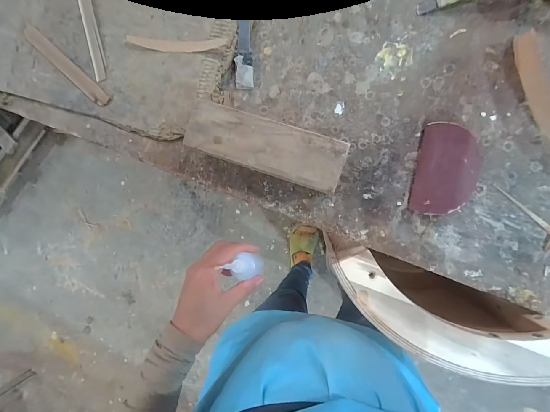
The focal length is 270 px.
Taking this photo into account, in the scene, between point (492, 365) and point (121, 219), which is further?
point (121, 219)

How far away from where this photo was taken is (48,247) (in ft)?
4.654

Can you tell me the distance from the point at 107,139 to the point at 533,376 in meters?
0.657

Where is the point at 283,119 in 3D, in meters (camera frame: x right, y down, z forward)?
(0.013, -0.128, 0.406)

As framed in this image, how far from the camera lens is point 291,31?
1.314 feet

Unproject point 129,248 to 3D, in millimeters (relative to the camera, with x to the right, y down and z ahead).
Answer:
(-725, 211, 1361)

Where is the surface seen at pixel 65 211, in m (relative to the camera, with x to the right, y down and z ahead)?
(-1.080, 0.031, 1.400)

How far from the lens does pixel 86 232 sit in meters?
1.397

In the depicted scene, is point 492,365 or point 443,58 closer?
point 492,365

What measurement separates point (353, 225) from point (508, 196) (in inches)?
7.92

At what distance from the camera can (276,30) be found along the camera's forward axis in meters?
0.403

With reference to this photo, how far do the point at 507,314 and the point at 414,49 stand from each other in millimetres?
411

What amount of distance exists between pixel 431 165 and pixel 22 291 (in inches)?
75.21

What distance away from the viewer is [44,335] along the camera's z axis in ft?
4.717

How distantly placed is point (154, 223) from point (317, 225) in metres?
1.135

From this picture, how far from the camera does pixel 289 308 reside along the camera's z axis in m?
0.693

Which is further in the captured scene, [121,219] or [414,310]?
[121,219]

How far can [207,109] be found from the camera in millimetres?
353

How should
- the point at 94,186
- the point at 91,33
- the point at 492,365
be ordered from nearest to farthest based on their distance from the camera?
1. the point at 492,365
2. the point at 91,33
3. the point at 94,186

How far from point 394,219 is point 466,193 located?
96 millimetres

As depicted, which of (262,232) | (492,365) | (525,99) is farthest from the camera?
(262,232)

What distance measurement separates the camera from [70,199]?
139.4 centimetres

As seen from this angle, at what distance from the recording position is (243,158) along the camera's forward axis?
34.8 centimetres
